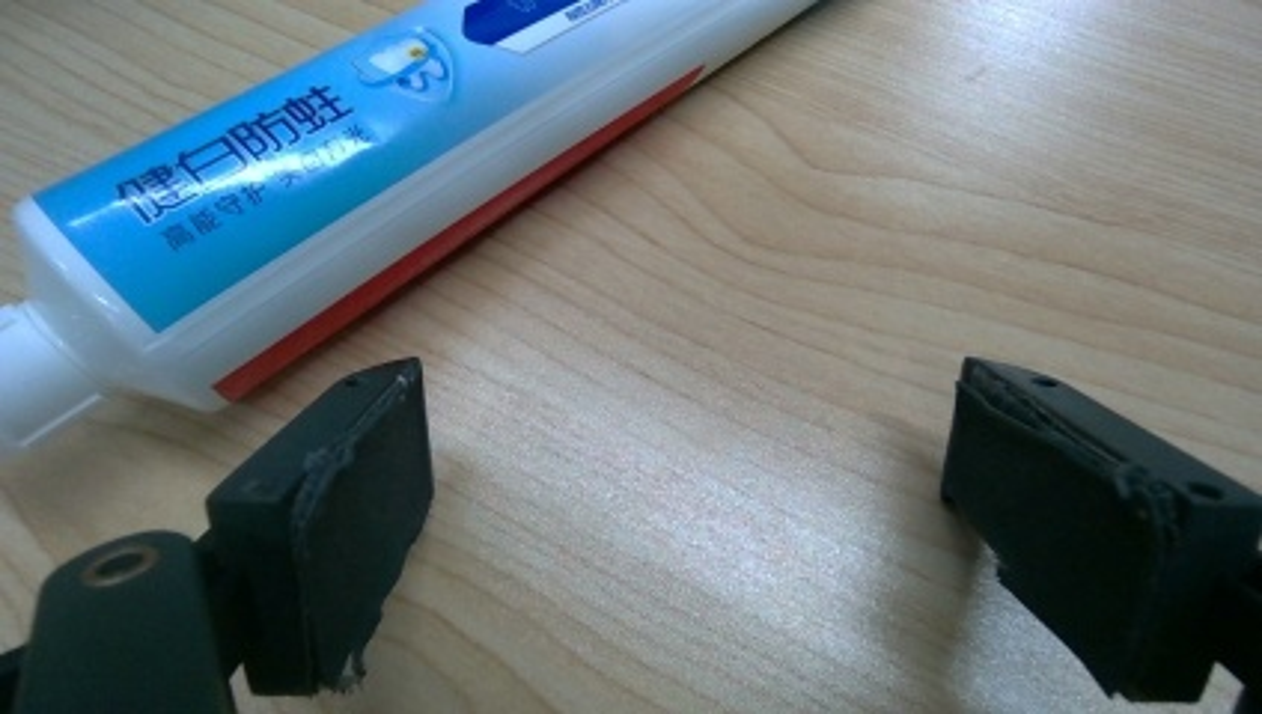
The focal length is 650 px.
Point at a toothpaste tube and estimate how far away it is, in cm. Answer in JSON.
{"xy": [221, 245], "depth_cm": 8.7}
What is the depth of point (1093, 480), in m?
0.061
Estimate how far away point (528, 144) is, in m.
0.113
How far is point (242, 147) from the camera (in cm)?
9.1
